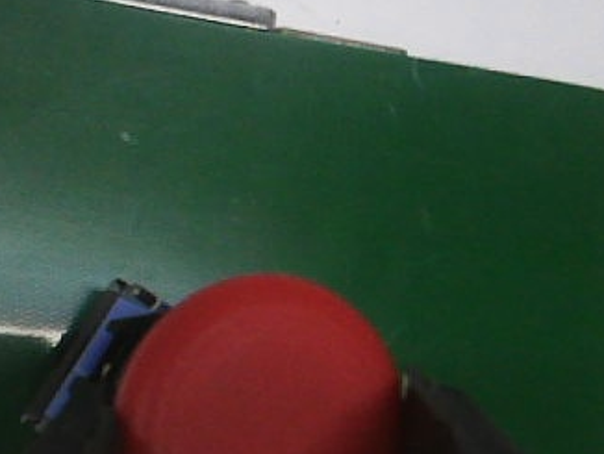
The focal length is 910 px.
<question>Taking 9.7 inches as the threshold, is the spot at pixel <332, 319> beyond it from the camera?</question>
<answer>no</answer>
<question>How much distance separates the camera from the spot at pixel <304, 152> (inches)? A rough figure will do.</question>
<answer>8 inches</answer>
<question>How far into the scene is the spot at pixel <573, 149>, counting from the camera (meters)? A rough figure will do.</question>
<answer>0.22 meters</answer>
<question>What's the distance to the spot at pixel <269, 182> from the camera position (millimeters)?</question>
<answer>198 millimeters</answer>
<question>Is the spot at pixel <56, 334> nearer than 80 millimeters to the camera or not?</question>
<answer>no</answer>
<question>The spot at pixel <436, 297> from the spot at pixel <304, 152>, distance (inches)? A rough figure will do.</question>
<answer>2 inches</answer>
